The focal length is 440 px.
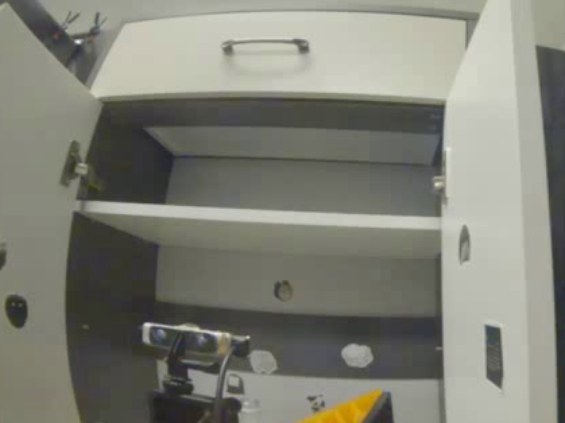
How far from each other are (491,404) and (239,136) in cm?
60.6

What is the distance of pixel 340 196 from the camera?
2.566 ft

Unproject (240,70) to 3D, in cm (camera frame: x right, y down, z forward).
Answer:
(-7.2, -20.9, 57.3)

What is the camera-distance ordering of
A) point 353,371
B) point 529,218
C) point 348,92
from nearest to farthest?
point 529,218
point 348,92
point 353,371

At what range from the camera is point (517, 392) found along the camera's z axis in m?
0.177

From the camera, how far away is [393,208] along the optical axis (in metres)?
0.755

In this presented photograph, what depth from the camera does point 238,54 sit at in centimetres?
58.6

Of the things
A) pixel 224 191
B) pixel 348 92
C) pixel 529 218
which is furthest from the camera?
pixel 224 191

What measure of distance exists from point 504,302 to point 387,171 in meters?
0.587

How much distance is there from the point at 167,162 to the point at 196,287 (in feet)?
0.873

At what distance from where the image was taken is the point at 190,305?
0.788 metres

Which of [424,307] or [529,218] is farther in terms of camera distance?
[424,307]

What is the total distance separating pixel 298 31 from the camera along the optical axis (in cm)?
57.9

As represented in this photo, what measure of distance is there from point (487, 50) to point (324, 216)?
27.7 cm

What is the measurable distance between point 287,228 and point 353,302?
0.279 m

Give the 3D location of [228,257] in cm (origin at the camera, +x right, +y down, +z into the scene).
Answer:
(-10.4, 9.3, 80.0)

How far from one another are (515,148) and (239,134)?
0.556 m

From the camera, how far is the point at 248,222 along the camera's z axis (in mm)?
531

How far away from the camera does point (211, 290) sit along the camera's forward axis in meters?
0.790

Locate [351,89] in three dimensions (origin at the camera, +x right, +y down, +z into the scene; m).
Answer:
(0.077, -0.171, 0.522)

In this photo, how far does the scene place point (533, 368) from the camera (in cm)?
16.5

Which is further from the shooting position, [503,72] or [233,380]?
[233,380]

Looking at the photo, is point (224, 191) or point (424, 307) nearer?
point (424, 307)
